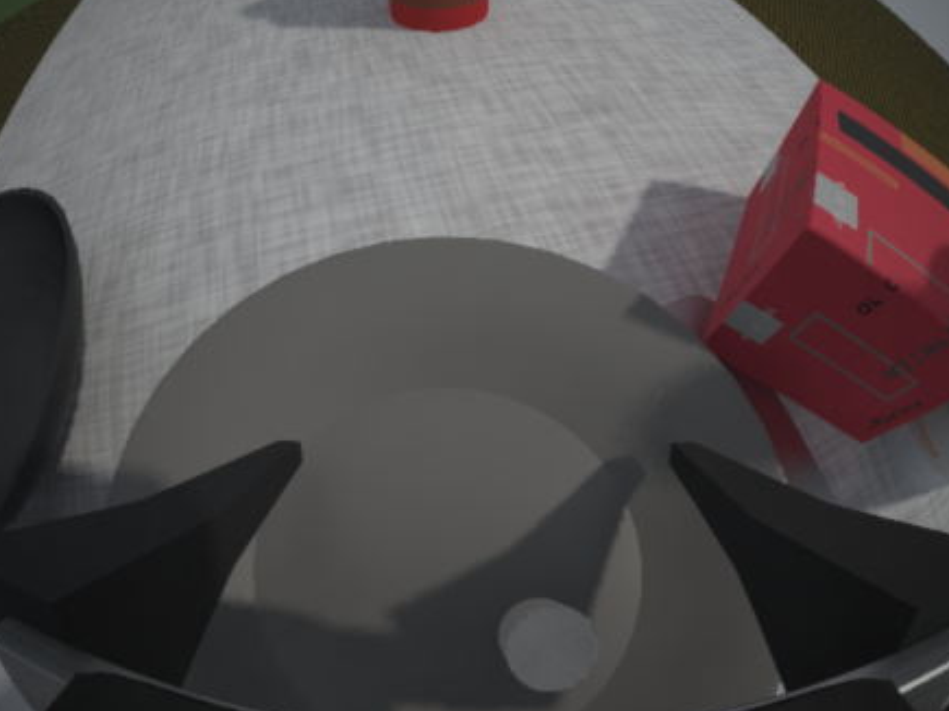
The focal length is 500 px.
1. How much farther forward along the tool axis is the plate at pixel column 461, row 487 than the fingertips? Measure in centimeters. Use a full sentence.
The plate at pixel column 461, row 487 lies ahead of the gripper tips, along the gripper axis, by 0.7 centimeters.
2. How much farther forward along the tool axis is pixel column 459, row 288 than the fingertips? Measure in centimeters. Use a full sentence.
Pixel column 459, row 288 lies ahead of the gripper tips, along the gripper axis, by 3.1 centimeters.
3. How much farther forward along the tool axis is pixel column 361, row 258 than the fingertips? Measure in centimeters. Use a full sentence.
Pixel column 361, row 258 lies ahead of the gripper tips, along the gripper axis, by 2.9 centimeters.
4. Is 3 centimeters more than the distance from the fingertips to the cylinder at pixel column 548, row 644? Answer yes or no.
No.
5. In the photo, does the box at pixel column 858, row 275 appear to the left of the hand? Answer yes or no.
No.
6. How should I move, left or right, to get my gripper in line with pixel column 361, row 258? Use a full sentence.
Measured against the claw, pixel column 361, row 258 lies left.
